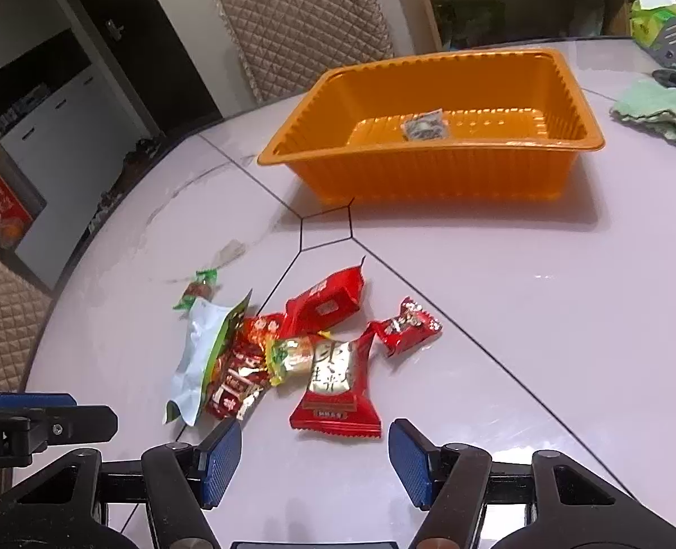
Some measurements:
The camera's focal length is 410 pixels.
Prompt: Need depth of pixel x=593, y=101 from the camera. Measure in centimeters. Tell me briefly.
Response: Looking through the camera, pixel x=593, y=101 is about 40.1 cm away.

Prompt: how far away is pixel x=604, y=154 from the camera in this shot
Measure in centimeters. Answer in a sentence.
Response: From the look of it, pixel x=604, y=154 is 33.2 cm from the camera.

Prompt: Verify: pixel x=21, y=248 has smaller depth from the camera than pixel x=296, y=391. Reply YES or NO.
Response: NO.

